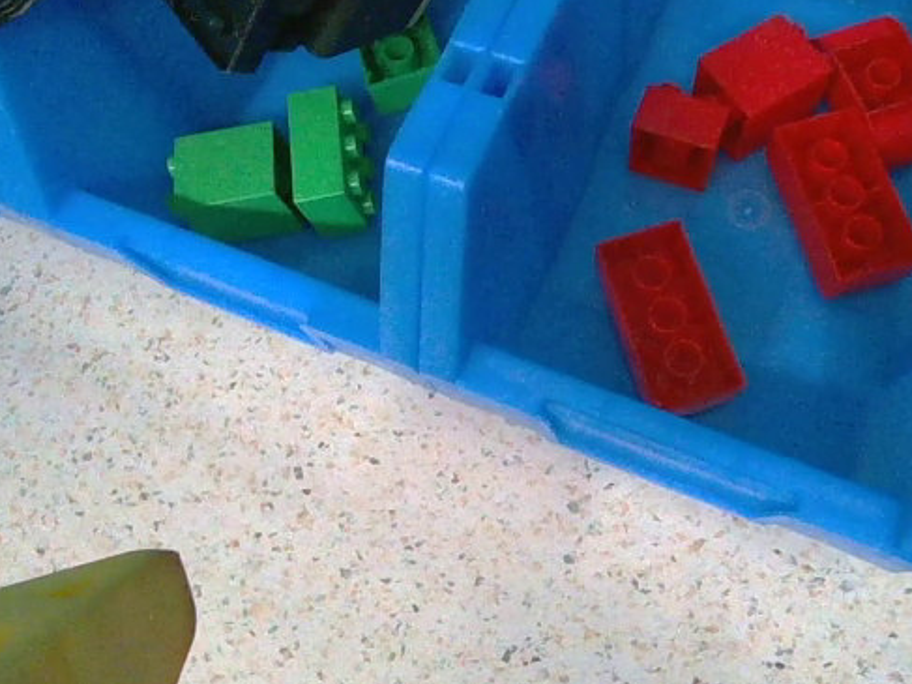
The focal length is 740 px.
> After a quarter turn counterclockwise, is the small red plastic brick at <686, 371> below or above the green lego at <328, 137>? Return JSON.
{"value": "above"}
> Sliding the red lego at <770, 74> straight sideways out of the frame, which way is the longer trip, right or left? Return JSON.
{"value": "left"}
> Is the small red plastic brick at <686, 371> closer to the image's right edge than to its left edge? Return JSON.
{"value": "yes"}
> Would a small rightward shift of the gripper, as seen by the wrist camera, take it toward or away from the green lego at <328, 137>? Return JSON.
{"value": "away from"}
